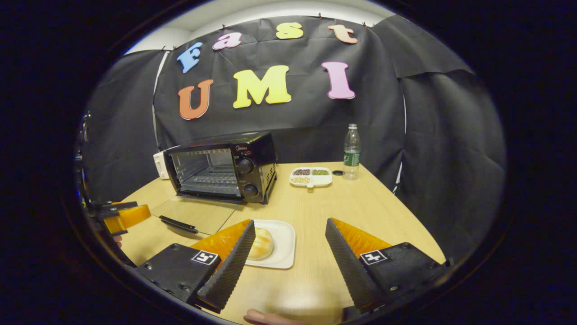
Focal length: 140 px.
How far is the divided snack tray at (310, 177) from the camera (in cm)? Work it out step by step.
Physical span ~ 16.3 cm
Opposite edges: (289, 177), (332, 177)
Apparent span = 332 - 289 = 43 px
Distance = focal length * physical span / apparent span = 140 * 16.3 / 43 = 53.1 cm
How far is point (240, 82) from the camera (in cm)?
71.5
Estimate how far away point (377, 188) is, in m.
0.425
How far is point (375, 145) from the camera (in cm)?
74.6
